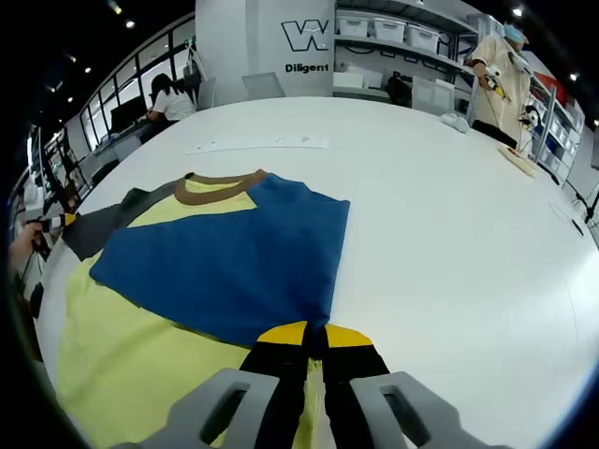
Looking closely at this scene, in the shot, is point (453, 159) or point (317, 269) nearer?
point (317, 269)

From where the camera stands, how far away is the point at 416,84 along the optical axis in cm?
111.0

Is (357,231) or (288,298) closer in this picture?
(288,298)

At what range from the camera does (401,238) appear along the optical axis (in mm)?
170

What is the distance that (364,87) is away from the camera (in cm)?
146.1

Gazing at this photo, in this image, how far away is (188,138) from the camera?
0.419m

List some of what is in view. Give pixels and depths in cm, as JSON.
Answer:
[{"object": "garment", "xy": [215, 271], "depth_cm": 14.3}]

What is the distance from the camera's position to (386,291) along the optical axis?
13.5cm

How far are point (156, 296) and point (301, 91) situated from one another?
2561 millimetres

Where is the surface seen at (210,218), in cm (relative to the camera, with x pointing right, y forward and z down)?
(-10.5, 18.7, -1.7)

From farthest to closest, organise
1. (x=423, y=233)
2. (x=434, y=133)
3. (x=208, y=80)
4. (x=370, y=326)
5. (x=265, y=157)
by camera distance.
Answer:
(x=208, y=80), (x=434, y=133), (x=265, y=157), (x=423, y=233), (x=370, y=326)

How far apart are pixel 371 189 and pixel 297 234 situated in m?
0.111

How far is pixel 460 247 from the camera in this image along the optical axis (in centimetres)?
15.9

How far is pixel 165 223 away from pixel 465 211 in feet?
1.209

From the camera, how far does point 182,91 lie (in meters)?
1.211

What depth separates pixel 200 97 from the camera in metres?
1.475

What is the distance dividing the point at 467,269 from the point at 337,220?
13.6cm

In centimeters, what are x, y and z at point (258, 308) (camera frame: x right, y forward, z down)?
(-3.5, 12.3, 4.9)
